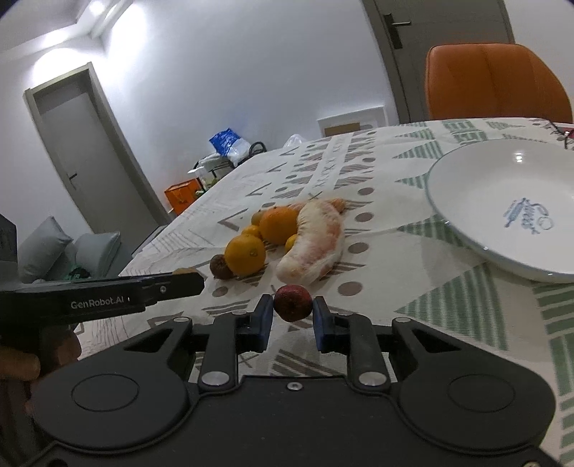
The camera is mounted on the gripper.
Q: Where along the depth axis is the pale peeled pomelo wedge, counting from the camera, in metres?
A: 0.215 m
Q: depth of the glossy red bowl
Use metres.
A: I'd need a view that shows the glossy red bowl, and this one doesn't.
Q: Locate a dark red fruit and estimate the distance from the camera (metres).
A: x=293, y=303, 0.127 m
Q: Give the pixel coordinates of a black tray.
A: I can't answer that: there isn't a black tray in the photo.
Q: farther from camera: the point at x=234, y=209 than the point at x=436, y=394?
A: yes
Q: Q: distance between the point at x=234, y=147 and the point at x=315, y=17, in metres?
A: 1.075 m
